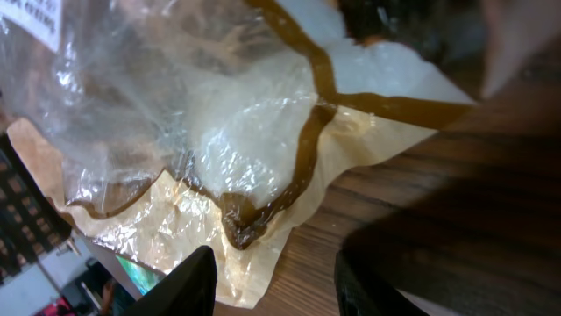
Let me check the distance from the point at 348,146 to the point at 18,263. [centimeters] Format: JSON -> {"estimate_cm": 51.5}
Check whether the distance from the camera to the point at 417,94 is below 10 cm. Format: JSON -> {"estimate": true}
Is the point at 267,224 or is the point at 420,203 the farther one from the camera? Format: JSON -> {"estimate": "point at 267,224"}
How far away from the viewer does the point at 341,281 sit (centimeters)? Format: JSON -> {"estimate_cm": 8.7}
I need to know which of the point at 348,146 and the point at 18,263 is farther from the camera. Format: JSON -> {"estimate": "point at 18,263"}
